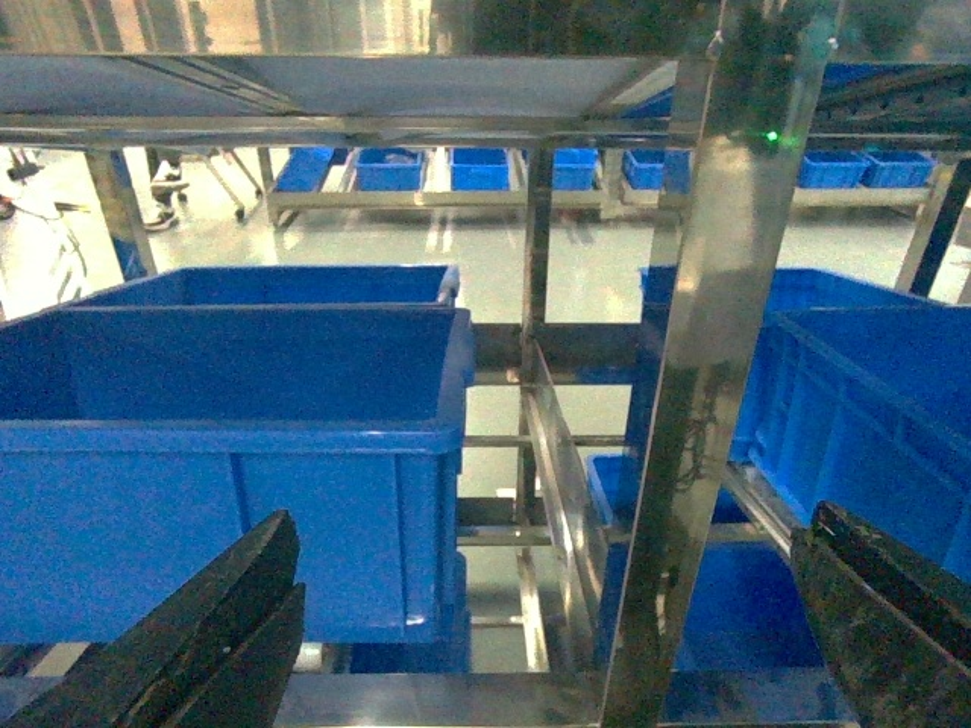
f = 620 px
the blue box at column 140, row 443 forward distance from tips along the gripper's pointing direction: 21 centimetres.
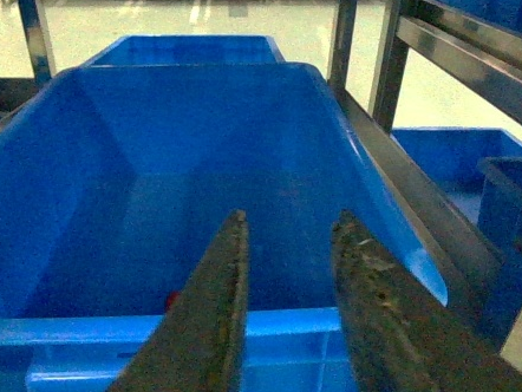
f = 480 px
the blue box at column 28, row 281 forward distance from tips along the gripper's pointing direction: 24 centimetres.
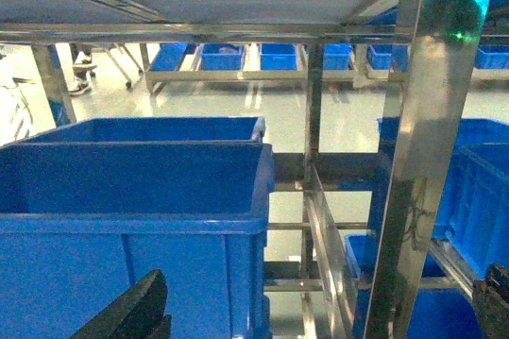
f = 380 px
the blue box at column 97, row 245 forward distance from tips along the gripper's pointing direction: 22 centimetres.
